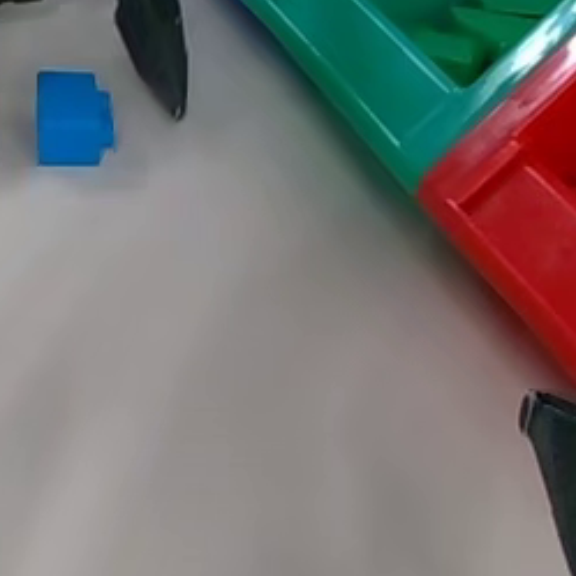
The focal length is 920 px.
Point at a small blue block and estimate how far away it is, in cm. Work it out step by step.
Pixel: (77, 121)
Edge pixels: (38, 117), (112, 117)
Size in the image = 112 - 38 = 74 px
True size: about 2.2 cm
Depth = focal length * true size / size in the image = 920 * 2.2 / 74 = 27.4 cm
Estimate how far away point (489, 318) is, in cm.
24.6
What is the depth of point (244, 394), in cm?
22.1
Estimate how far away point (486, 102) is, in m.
0.231
